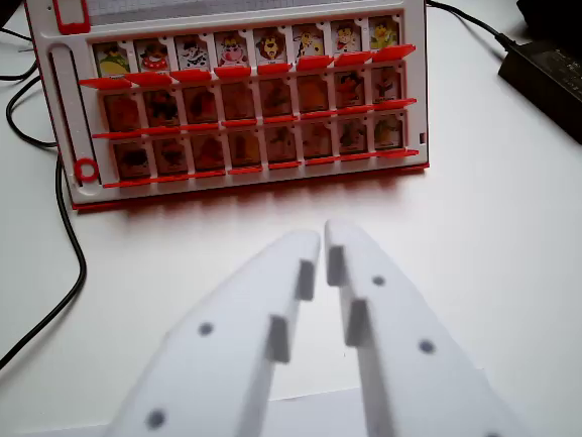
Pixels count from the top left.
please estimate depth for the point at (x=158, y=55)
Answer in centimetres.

26.8 cm

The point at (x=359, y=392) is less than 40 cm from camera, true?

Yes

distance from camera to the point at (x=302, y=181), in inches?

12.3 in

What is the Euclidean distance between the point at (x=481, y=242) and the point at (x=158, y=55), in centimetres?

29.4 cm

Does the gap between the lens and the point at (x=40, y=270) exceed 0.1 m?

Yes

